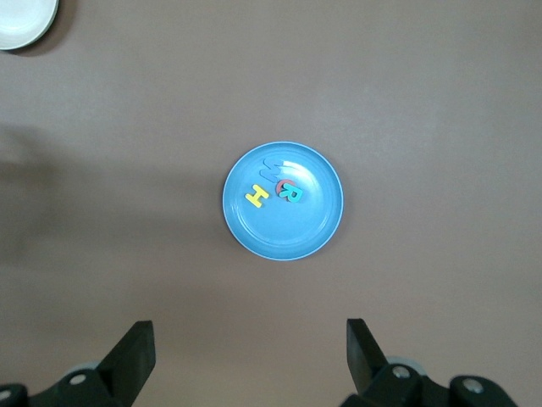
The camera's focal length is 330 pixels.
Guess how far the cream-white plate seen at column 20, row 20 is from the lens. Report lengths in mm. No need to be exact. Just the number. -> 536
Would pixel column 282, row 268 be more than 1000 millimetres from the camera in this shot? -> Nope.
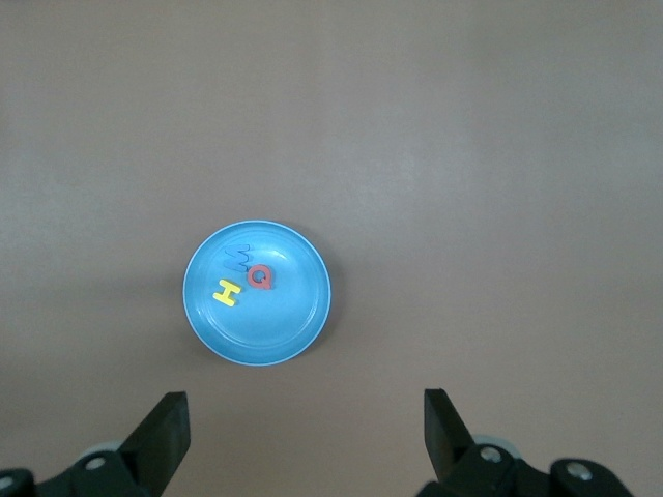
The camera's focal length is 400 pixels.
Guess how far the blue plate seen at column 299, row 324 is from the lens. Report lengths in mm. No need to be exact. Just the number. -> 553
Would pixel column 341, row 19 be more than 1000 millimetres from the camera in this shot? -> Nope.
